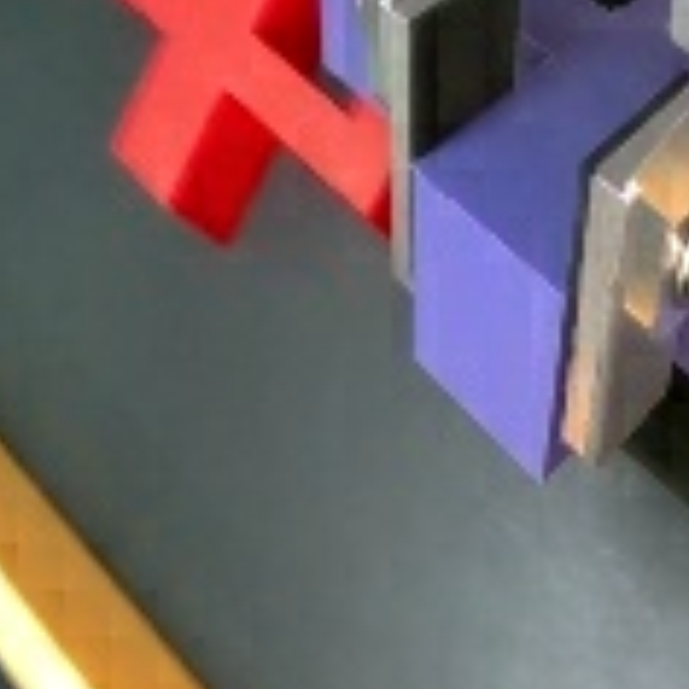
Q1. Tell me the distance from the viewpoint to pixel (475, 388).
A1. 154 mm

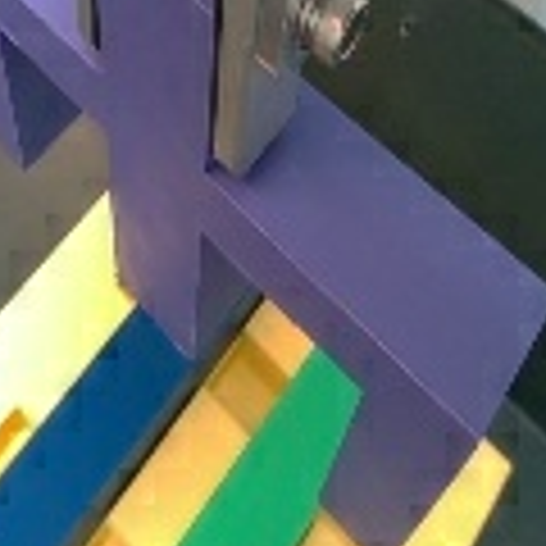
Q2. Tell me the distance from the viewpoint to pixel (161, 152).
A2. 156 mm

